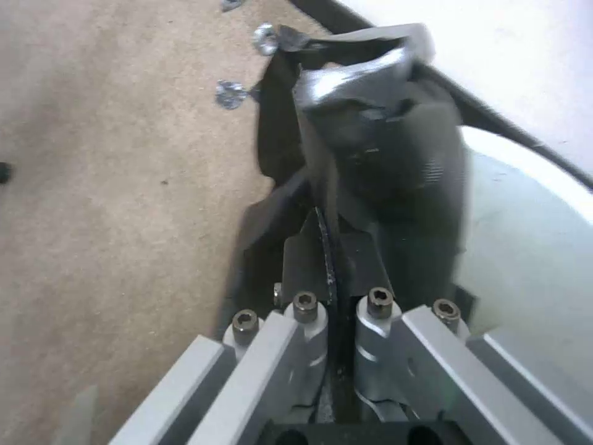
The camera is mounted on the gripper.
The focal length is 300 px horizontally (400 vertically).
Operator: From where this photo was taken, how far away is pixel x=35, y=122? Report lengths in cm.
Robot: 58 centimetres
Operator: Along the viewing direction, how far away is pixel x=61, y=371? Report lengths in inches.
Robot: 17 inches
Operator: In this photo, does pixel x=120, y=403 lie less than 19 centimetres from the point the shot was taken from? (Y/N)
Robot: N
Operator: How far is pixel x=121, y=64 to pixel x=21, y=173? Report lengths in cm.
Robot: 24 centimetres
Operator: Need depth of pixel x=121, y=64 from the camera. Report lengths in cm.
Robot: 62 centimetres
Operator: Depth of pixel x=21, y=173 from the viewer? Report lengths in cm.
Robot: 55 centimetres
